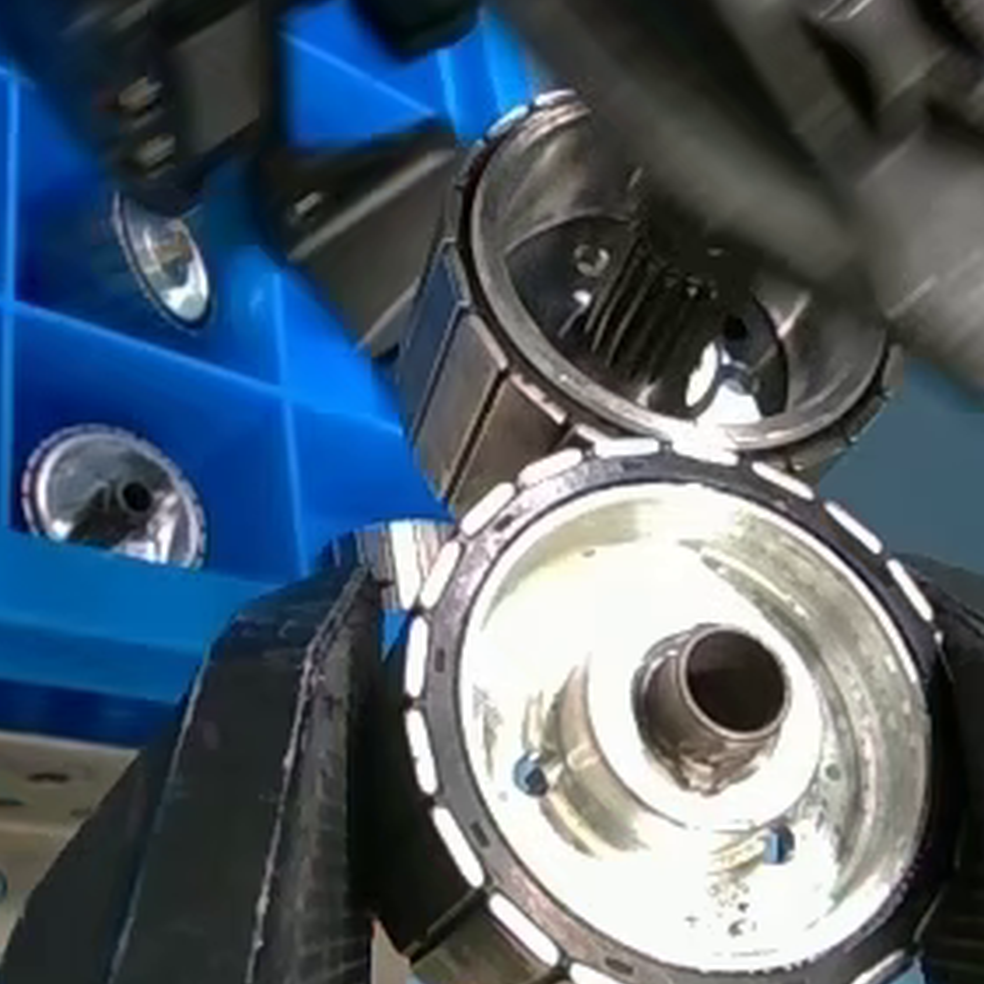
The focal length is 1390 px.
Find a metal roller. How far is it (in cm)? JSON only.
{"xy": [660, 800], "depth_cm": 7.8}
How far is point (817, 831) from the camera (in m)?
0.081
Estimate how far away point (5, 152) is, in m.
0.242
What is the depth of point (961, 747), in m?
0.082
